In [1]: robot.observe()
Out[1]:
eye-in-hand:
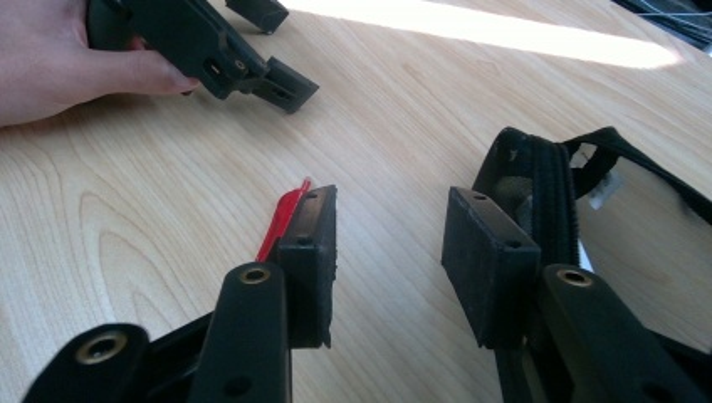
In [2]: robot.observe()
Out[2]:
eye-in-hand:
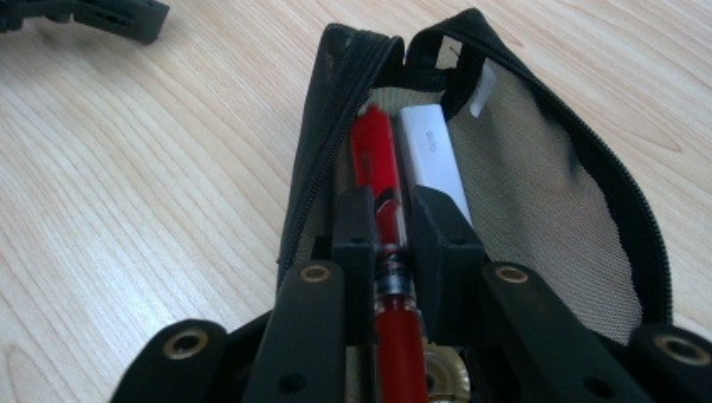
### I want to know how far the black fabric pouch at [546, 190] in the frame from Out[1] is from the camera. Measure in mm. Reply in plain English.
It's 131 millimetres away.

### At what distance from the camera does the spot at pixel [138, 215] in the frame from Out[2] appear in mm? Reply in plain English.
168 millimetres, roughly.

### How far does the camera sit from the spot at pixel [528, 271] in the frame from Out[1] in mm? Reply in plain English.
About 74 millimetres.

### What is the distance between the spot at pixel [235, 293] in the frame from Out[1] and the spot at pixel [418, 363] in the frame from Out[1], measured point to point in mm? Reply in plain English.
That's roughly 126 millimetres.

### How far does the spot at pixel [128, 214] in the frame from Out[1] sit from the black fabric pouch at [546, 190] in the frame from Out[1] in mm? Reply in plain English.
Roughly 198 millimetres in a straight line.

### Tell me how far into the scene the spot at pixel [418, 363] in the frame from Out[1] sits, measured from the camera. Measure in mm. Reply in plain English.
Roughly 166 millimetres from the viewpoint.

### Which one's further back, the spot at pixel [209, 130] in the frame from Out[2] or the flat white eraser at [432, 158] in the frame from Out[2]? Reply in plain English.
I'd go with the spot at pixel [209, 130] in the frame from Out[2].

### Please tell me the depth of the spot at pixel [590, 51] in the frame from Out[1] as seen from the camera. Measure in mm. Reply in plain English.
313 millimetres or so.

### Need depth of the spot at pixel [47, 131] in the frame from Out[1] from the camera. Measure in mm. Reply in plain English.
Close to 213 millimetres.

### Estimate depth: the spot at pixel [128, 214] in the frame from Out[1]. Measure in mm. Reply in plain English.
Close to 191 millimetres.

